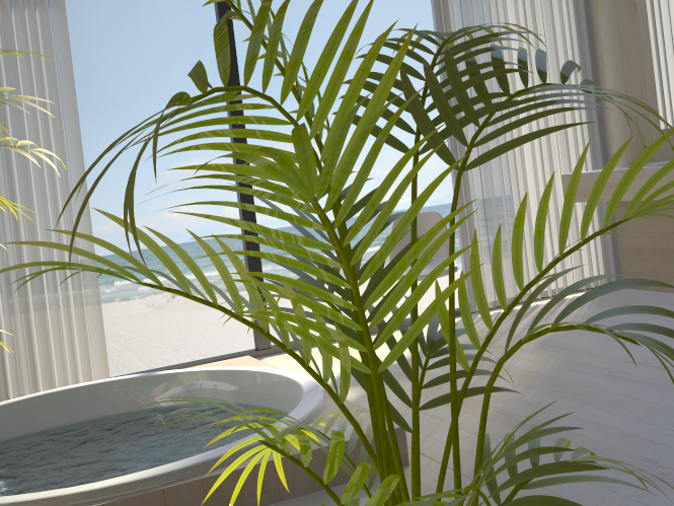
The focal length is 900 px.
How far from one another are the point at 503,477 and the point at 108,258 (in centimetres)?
1279

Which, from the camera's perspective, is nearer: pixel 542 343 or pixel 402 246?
pixel 542 343

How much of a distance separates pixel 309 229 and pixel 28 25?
11.3m

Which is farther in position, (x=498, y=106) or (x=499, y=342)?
(x=499, y=342)

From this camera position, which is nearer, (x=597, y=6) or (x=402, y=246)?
(x=402, y=246)

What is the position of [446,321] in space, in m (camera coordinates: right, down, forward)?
(0.14, 0.09, 1.18)

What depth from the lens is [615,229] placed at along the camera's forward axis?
575 cm

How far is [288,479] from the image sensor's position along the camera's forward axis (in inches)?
107

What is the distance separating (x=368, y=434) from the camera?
4.38ft

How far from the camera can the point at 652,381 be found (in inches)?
136

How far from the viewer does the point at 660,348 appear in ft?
3.23

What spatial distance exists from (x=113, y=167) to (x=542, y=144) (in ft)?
34.2

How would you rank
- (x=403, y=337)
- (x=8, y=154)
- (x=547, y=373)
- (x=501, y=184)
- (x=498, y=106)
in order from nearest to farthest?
(x=403, y=337)
(x=498, y=106)
(x=547, y=373)
(x=8, y=154)
(x=501, y=184)

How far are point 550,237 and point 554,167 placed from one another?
1.46 feet

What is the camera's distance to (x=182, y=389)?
4.01 meters

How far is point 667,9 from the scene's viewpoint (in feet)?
16.8

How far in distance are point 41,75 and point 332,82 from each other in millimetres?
3715

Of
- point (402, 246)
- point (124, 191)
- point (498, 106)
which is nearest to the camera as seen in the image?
point (498, 106)

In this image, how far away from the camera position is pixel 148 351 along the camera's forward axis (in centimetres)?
1502

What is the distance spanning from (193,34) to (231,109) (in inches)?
576

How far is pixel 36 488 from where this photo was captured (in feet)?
10.1

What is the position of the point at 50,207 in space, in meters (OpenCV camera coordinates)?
(-1.40, -0.23, 4.44)

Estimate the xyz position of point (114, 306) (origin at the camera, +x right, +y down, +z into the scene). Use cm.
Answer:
(-360, 85, 1480)
